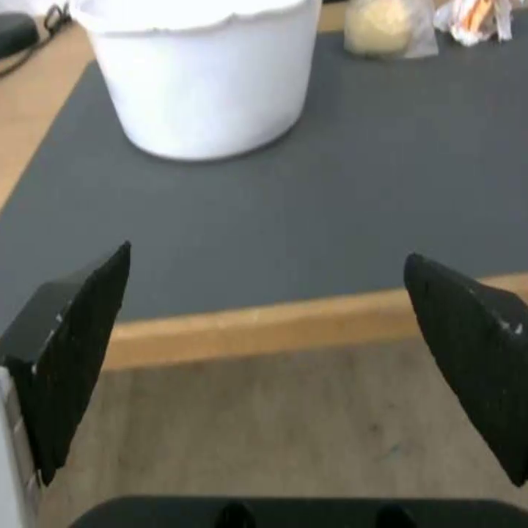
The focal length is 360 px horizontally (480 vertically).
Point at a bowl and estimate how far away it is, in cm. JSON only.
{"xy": [203, 73], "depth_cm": 26.2}
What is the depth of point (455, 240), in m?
0.235
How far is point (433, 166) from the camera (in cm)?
28.7
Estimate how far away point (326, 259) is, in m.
0.234
